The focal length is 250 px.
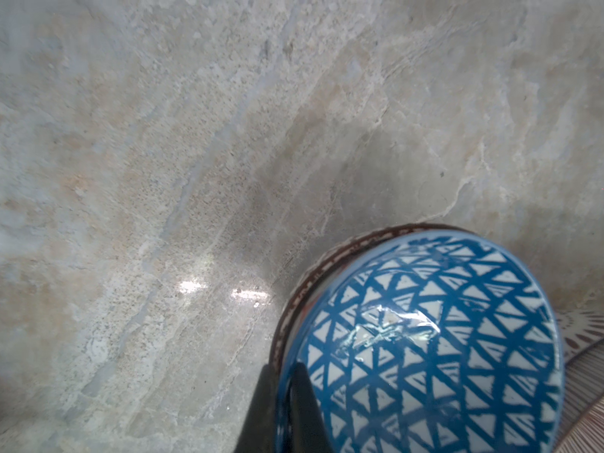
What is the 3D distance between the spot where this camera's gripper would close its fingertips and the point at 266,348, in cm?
7.7

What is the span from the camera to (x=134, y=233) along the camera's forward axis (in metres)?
0.14

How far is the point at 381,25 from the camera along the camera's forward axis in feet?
0.46

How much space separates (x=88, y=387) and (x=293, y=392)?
0.16 m

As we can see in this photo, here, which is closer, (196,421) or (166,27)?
(166,27)

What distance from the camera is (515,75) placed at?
15.8cm

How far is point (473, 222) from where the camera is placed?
0.17 meters

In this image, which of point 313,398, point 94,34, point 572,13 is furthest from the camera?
point 572,13

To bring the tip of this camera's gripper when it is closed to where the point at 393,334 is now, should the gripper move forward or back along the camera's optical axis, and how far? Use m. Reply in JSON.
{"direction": "forward", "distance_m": 0.055}

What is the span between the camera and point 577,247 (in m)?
0.19

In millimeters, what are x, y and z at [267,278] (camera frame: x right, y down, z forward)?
(-23, 31, 155)

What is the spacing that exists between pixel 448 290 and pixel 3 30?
24.3cm

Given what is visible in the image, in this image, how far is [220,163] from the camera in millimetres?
137

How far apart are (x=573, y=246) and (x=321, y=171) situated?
18.5cm

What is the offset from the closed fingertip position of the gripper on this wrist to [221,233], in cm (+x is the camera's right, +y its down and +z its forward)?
(-3.9, -4.9, 5.3)

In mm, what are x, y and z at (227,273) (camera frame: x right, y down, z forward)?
(-46, 27, 150)

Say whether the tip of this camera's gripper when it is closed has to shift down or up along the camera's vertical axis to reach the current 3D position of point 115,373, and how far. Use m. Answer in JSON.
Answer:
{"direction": "down", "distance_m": 0.035}

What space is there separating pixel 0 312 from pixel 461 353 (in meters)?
0.26

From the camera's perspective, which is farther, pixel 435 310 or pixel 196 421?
pixel 196 421

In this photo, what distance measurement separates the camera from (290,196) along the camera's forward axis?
14.8 cm

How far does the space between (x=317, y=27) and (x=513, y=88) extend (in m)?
0.12

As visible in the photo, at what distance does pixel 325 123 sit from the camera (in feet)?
0.47

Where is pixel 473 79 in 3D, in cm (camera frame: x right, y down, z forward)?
(9.6, -7.8, 15.4)

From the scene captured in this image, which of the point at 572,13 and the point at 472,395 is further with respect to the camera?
the point at 572,13

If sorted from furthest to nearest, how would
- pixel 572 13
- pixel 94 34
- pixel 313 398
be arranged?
pixel 572 13 > pixel 94 34 > pixel 313 398

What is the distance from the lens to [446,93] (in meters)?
0.15

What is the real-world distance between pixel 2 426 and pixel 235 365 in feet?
0.50
